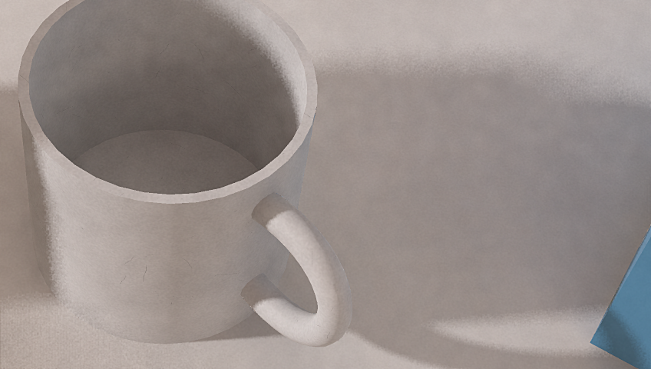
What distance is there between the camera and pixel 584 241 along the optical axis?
458 millimetres

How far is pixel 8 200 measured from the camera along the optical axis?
17.31 inches

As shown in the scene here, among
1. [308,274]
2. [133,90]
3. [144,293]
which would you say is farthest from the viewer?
[133,90]

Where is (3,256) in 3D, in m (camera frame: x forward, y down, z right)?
(0.427, 0.023, -0.103)

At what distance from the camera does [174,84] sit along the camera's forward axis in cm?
44.0

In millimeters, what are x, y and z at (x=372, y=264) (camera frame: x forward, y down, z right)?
(442, 27, 16)

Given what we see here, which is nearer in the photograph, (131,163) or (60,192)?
(60,192)

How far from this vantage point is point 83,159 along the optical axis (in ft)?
1.470

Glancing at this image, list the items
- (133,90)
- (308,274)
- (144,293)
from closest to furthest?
(308,274), (144,293), (133,90)

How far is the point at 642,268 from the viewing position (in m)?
0.395

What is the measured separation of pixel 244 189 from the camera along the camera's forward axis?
1.180 ft

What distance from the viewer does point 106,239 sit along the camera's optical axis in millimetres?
372

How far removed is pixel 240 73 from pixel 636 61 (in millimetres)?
170

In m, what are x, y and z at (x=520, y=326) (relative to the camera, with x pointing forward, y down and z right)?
(0.435, 0.046, 0.064)

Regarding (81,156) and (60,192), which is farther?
(81,156)

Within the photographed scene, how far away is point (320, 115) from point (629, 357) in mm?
137

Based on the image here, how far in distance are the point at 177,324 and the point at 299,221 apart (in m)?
0.065

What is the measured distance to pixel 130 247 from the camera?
37.2 centimetres

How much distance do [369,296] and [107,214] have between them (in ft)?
0.352

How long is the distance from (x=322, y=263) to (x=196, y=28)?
97mm

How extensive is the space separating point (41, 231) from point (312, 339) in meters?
0.088

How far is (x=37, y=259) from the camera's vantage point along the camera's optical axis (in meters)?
0.424
